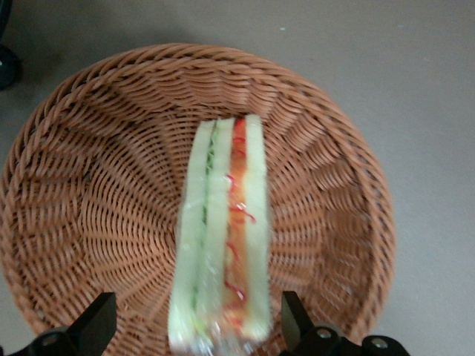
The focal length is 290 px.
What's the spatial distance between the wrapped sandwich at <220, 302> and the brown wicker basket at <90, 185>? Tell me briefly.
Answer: 15.3 centimeters or so.
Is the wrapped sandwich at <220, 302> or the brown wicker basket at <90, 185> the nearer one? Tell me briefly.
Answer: The wrapped sandwich, I think.
